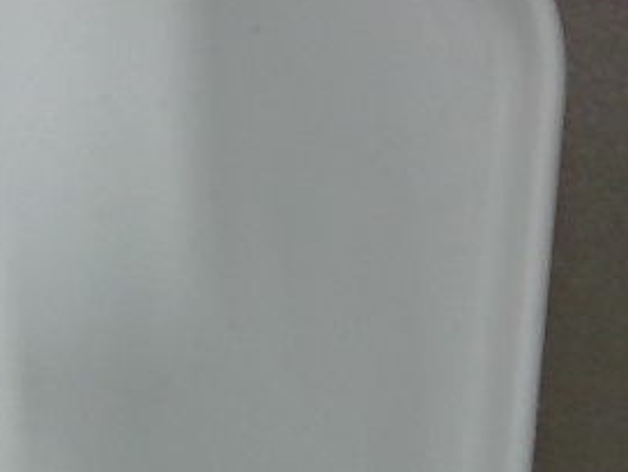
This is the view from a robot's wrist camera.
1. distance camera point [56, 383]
164 millimeters.
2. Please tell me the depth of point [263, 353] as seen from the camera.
158 millimeters.
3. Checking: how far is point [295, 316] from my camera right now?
157 millimeters.
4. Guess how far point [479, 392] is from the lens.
153 millimeters.
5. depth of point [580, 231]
149 millimeters.
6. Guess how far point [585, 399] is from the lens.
149 millimeters.
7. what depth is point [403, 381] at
155 millimeters.
